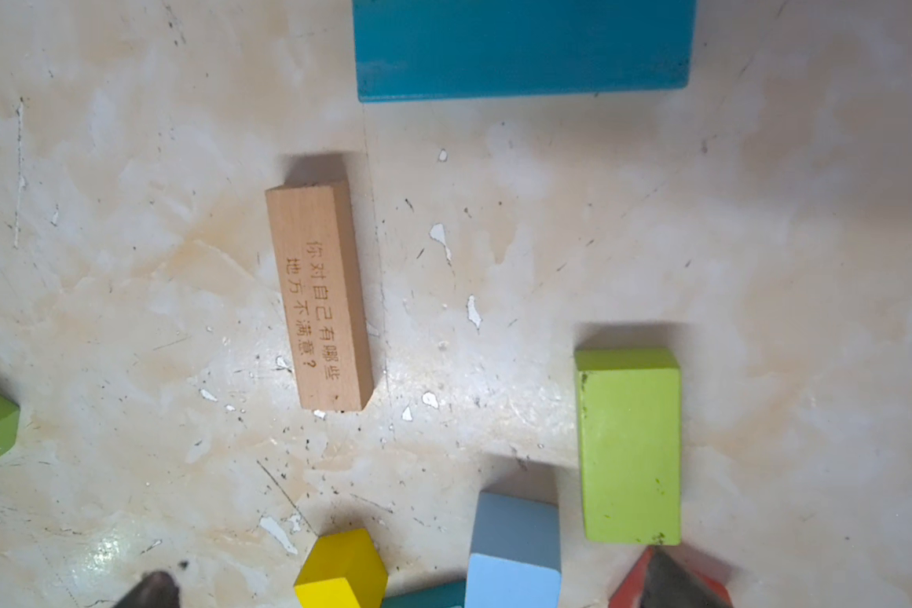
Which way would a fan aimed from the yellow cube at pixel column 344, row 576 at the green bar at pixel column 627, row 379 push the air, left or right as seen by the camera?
right
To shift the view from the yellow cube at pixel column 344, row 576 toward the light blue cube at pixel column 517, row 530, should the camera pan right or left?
right
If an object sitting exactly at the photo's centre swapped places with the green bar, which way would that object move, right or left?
right
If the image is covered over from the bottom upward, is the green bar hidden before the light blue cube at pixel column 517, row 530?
no
